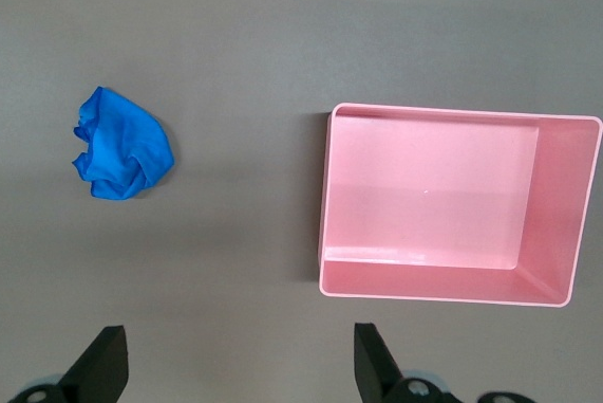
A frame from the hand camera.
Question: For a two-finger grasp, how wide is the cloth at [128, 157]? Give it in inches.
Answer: 6

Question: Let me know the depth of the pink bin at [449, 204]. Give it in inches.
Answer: 23

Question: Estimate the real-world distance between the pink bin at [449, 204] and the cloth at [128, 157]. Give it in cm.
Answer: 46

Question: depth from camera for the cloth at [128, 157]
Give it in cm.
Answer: 55

